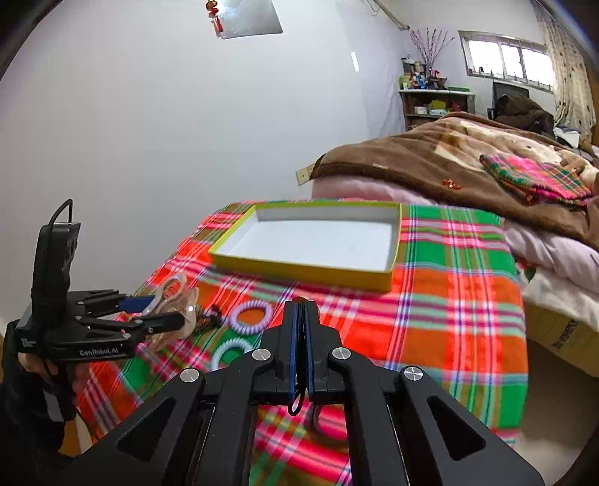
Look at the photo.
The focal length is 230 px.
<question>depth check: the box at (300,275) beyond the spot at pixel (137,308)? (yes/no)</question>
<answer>Yes.</answer>
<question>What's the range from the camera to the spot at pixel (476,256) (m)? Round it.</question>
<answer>0.24 meters.</answer>
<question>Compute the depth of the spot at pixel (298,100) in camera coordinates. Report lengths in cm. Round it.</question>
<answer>114 centimeters.</answer>
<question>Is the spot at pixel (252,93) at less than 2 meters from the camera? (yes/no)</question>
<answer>Yes.</answer>
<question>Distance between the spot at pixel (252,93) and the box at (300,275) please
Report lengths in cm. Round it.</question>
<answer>110 centimeters.</answer>
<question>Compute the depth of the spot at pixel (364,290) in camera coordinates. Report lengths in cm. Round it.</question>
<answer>26 centimeters.</answer>
